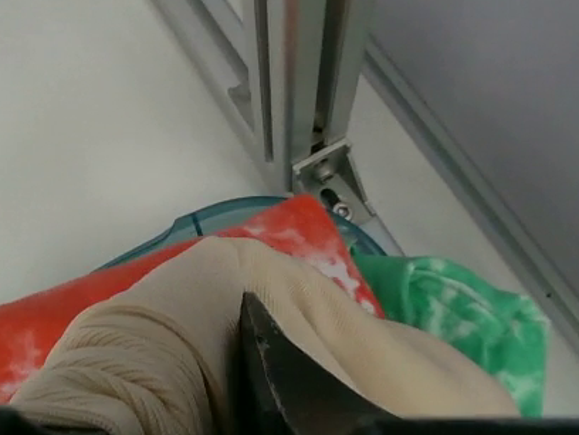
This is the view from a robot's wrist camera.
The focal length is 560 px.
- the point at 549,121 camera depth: 35 cm.
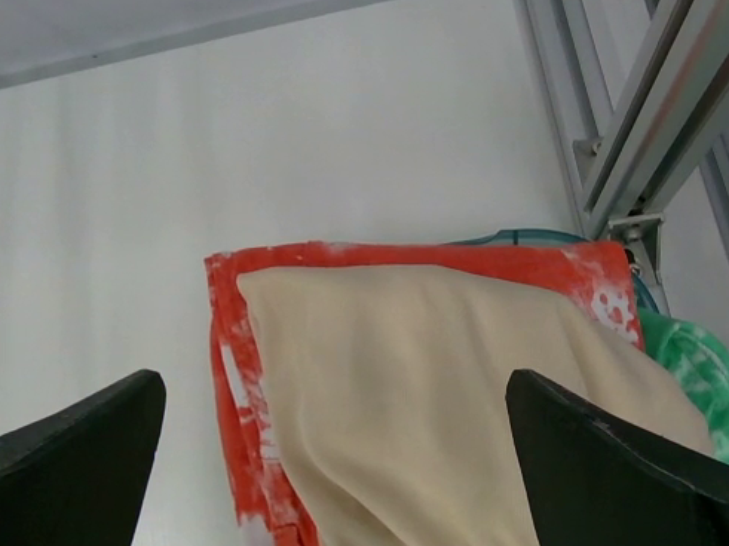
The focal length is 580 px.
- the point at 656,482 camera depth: 8 cm.
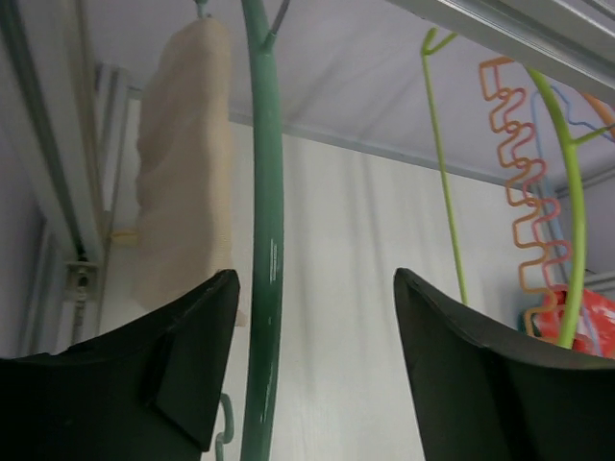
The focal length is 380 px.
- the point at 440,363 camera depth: 9 cm.
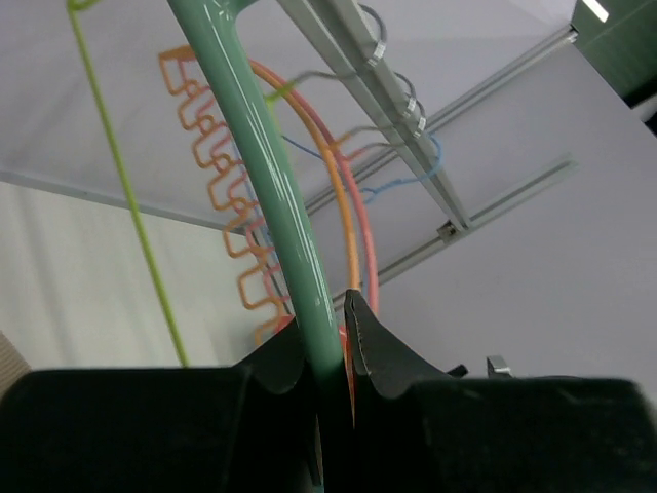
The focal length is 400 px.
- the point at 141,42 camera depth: 50 cm.
